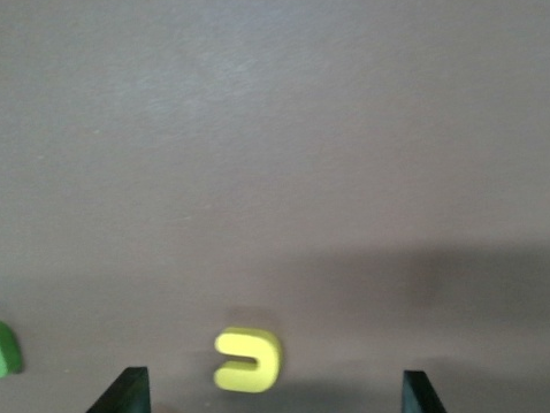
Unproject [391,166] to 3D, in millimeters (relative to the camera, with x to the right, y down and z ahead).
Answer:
(44, -15, 163)

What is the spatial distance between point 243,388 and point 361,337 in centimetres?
5.0

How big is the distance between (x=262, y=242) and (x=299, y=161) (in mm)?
34

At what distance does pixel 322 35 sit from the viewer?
0.17 metres

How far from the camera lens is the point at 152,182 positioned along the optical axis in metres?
0.18

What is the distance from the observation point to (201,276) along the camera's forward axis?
181 millimetres

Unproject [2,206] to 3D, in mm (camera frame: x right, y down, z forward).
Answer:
(-115, 0, 196)

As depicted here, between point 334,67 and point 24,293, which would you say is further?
point 24,293

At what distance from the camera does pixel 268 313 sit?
177 mm

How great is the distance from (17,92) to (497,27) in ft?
0.62

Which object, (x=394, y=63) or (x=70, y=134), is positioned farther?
(x=70, y=134)

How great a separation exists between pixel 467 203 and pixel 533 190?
0.02 meters

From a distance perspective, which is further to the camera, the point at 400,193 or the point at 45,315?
the point at 45,315

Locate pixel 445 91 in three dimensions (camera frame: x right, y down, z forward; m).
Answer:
(0.062, -0.042, 0.158)

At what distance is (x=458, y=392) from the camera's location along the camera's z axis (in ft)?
0.54

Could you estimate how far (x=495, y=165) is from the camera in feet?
0.51

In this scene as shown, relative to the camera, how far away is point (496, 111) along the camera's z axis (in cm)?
15.4

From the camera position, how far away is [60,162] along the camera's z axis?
19.0 centimetres

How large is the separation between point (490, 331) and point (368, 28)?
12.2 centimetres

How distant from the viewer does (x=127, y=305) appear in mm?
189

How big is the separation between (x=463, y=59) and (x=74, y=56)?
0.15 m
